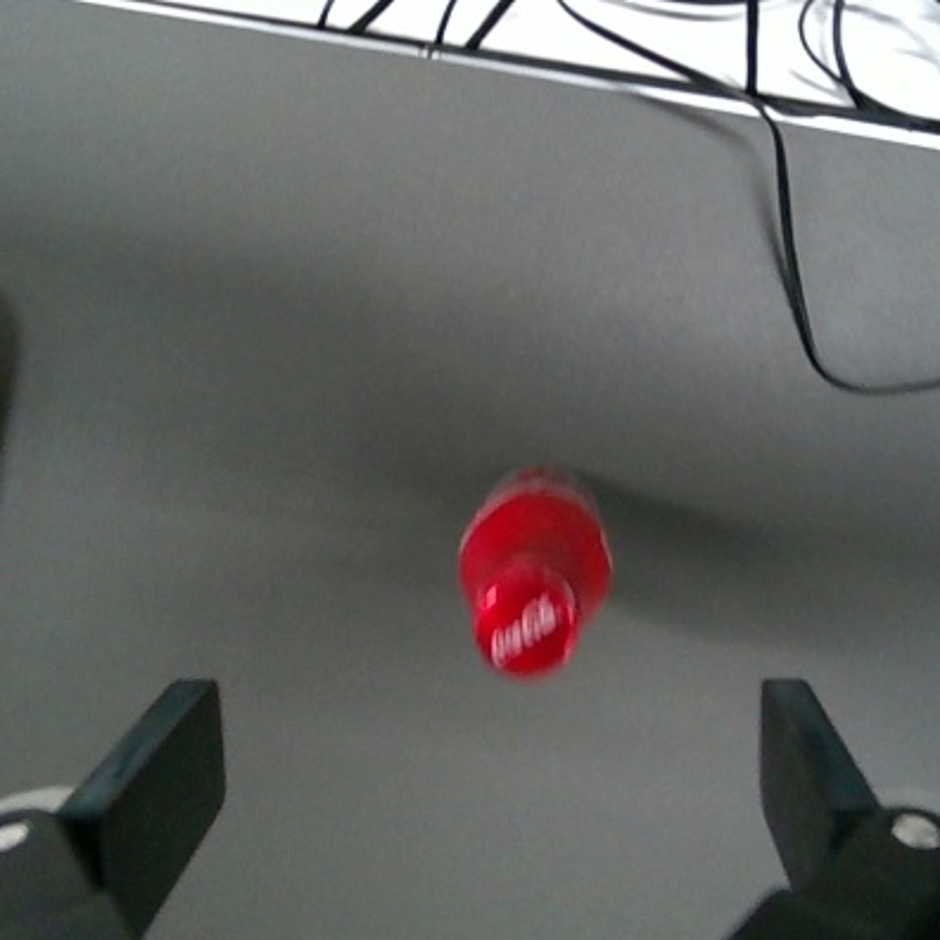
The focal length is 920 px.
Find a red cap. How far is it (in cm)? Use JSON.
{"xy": [523, 608], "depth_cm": 23.2}
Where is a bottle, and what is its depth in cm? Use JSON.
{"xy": [535, 559], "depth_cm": 24.6}
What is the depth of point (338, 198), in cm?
41.9
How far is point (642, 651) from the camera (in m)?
0.414
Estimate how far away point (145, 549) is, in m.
0.419
